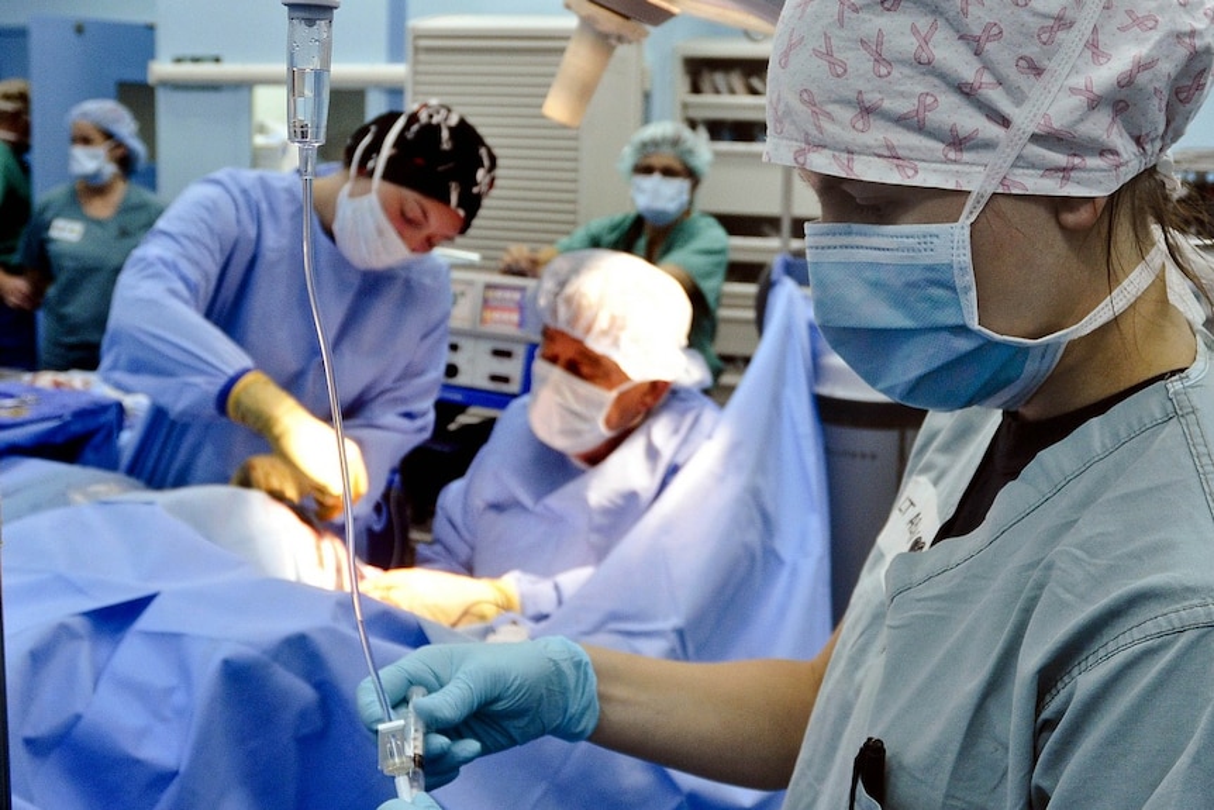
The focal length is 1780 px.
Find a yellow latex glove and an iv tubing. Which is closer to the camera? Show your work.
Yellow latex glove: pixel (442, 595), depth: about 199.6 cm
Iv tubing: pixel (337, 414), depth: about 117.4 cm
Comparison: 117.4 < 199.6
Closer to the camera: iv tubing
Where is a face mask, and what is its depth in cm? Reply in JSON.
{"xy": [930, 316], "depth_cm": 117.9}
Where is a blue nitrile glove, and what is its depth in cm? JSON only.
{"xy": [490, 696], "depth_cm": 134.2}
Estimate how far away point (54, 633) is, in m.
1.479
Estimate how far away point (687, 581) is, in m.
1.986
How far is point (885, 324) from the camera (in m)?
1.194
